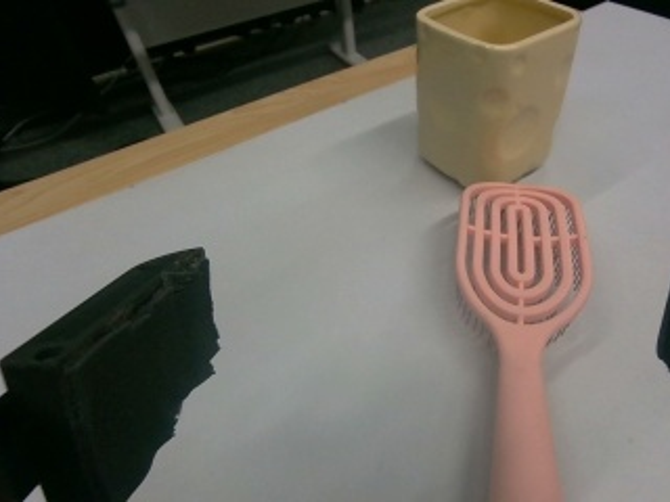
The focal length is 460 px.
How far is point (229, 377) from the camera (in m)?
0.243
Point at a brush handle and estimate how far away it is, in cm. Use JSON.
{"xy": [524, 482], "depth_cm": 17.2}
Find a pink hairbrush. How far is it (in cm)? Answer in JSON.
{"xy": [522, 254], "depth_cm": 25.5}
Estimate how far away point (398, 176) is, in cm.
35.3
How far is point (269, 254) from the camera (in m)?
0.304
